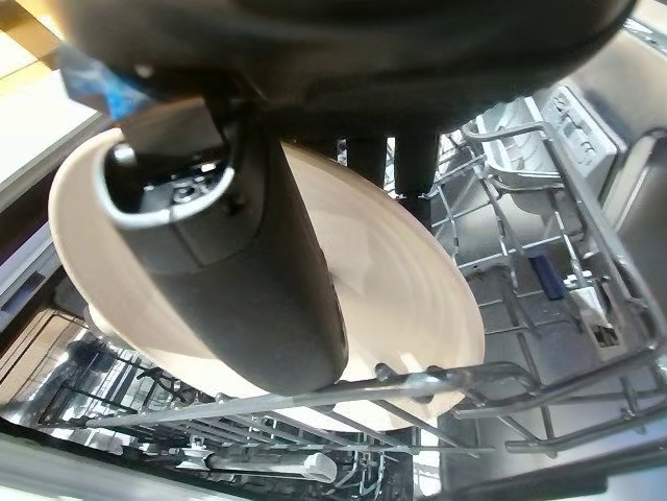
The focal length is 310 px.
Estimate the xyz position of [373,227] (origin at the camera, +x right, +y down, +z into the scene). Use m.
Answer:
(0.013, -0.011, 0.103)

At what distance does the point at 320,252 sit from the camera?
7.6cm

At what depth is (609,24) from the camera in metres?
0.046

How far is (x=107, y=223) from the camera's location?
0.413ft

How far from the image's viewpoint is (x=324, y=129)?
0.065m

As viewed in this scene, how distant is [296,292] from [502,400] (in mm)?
99

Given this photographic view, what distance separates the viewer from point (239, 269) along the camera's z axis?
0.185ft

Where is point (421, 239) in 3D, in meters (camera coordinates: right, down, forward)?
(0.027, -0.007, 0.094)

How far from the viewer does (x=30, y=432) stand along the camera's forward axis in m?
0.187

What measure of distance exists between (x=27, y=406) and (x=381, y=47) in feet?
0.898

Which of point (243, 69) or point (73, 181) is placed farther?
point (73, 181)

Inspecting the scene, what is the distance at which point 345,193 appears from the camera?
0.300ft

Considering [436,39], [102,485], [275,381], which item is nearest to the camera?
[436,39]

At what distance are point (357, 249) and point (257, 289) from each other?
0.211 feet

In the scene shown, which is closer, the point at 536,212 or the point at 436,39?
the point at 436,39

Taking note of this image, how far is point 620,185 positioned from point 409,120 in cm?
25.4

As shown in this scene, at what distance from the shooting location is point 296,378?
0.089 metres

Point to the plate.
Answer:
[405, 292]
